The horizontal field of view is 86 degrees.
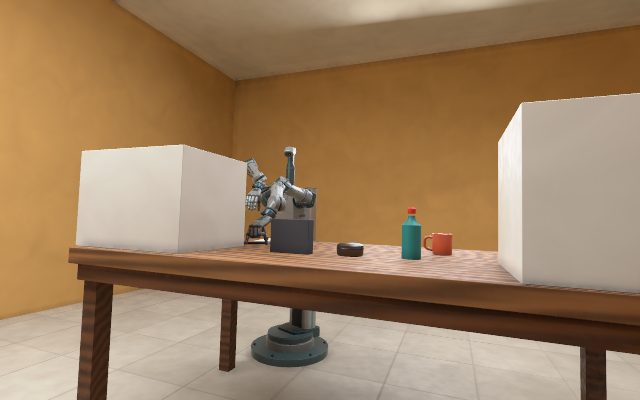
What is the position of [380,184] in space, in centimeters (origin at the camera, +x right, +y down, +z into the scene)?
(87.9, -22.5, 496.8)

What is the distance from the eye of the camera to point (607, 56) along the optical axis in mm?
4084

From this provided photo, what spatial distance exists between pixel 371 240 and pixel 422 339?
231.1cm

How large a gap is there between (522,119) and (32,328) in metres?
3.56

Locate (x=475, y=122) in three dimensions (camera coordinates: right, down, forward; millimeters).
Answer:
(2074, -1033, 4562)

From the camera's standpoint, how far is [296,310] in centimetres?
246.9

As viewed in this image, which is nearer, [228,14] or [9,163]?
[9,163]

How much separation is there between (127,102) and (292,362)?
353.7 cm

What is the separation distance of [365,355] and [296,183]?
3436 mm

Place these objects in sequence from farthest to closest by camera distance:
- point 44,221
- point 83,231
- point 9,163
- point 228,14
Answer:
point 228,14 > point 44,221 > point 9,163 > point 83,231

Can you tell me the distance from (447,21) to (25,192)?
4.72 meters

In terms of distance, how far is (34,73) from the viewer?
311.6cm

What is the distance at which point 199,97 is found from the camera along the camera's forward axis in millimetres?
5152

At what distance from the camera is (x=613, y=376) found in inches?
84.41

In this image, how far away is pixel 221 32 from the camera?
174.26 inches

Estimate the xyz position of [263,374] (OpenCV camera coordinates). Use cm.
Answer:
(-33.6, 103.8, 203.4)

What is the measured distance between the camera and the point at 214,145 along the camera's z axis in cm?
548.6

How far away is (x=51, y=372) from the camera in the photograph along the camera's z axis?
1.98 meters

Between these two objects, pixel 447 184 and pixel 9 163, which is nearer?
pixel 9 163

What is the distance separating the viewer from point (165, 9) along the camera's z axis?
3.96 meters

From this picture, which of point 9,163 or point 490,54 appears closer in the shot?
point 9,163

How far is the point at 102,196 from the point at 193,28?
12.475ft

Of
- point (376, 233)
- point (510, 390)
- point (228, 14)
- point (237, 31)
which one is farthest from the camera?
point (376, 233)
